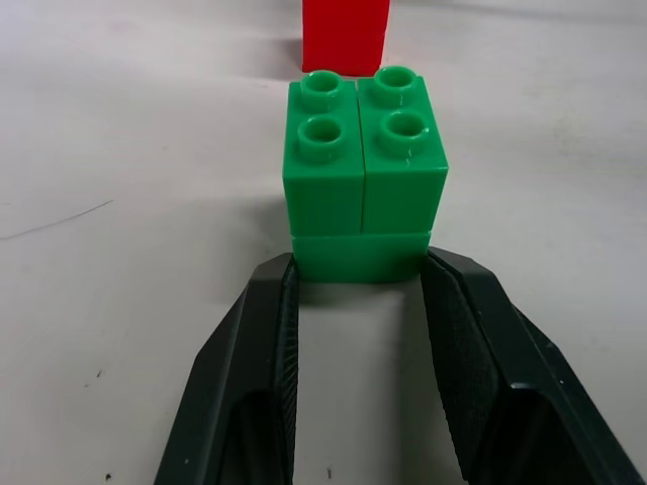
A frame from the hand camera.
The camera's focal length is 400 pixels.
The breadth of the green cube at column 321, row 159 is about 1.7 cm.
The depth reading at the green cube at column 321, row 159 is 8.1 cm.
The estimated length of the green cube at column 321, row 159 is 4.1 cm.
